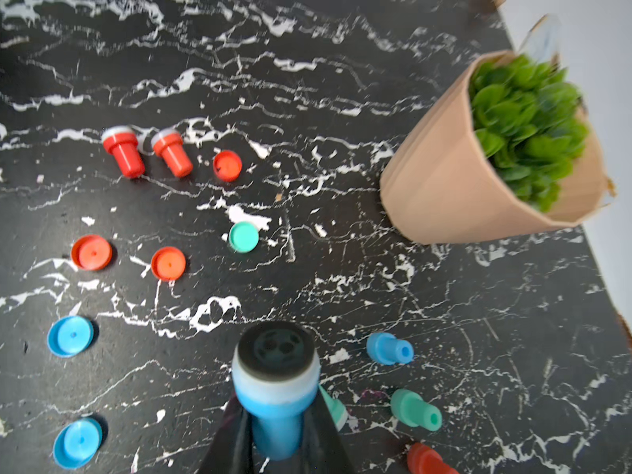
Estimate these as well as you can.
Going straight from point (x=95, y=162) to the blue stamp at (x=275, y=381) covers 24.0 centimetres.
Out of the blue stamp at (x=275, y=381) and point (x=136, y=395), the one further from the camera is point (x=136, y=395).
Point (x=95, y=162) has a depth from the camera of 20.2 centimetres.
